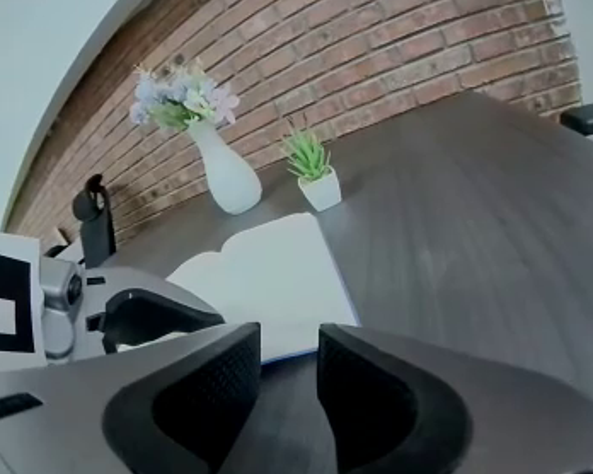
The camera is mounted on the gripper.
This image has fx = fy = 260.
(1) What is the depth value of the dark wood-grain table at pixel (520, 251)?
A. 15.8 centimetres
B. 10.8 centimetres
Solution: A. 15.8 centimetres
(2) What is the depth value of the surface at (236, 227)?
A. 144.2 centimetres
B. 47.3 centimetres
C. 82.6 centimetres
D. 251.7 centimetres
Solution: B. 47.3 centimetres
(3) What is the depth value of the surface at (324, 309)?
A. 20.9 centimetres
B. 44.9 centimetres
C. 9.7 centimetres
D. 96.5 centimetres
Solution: A. 20.9 centimetres
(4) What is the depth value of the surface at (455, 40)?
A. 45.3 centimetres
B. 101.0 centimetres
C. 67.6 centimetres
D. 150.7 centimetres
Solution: A. 45.3 centimetres
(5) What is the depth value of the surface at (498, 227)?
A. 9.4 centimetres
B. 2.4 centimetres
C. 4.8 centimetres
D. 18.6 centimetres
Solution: D. 18.6 centimetres
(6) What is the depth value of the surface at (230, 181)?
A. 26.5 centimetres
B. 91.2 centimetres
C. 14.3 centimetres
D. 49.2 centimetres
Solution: D. 49.2 centimetres
